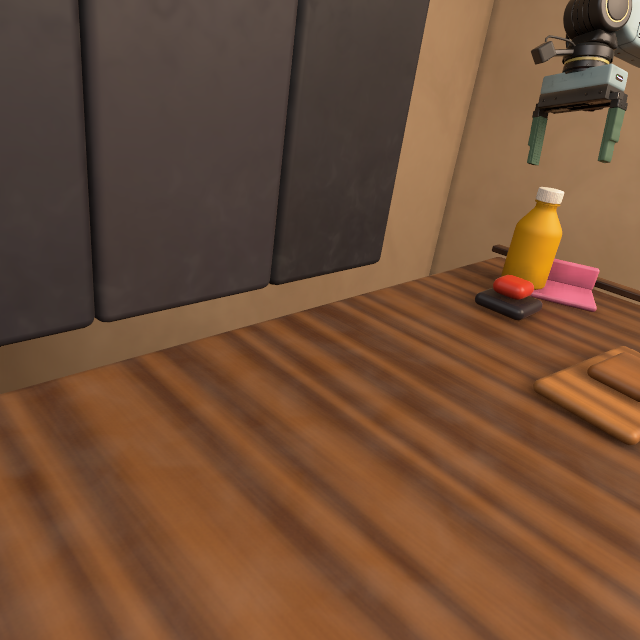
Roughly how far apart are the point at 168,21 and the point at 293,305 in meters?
1.72

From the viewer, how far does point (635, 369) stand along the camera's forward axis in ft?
1.72

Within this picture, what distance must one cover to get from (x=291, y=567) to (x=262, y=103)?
43.8 cm

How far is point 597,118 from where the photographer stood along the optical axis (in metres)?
2.12

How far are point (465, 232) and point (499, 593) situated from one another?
2.50 m

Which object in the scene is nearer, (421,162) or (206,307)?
(206,307)

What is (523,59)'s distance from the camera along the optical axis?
7.440 ft

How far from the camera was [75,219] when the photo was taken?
0.45 metres

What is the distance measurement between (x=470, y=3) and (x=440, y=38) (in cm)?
22.6

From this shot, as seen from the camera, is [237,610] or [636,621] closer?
[237,610]

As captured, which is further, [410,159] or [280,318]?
[410,159]

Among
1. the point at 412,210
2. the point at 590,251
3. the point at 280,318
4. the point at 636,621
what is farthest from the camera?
the point at 412,210

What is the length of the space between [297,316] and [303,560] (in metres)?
0.33

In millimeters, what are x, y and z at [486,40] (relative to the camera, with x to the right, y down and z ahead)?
(754, -1265, 2362)

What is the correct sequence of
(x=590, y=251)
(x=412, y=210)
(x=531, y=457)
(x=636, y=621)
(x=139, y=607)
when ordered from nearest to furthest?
(x=139, y=607)
(x=636, y=621)
(x=531, y=457)
(x=590, y=251)
(x=412, y=210)

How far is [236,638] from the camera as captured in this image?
0.827 ft

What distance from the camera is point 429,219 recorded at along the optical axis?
263.0cm

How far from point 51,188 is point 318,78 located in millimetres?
308

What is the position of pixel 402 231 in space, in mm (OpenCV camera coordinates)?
(396, -424, 2501)

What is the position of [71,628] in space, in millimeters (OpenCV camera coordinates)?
(-117, 145, 246)

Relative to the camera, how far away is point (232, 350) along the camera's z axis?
503 mm

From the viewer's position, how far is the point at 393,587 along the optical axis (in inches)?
11.39

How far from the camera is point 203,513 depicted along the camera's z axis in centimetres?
31.8
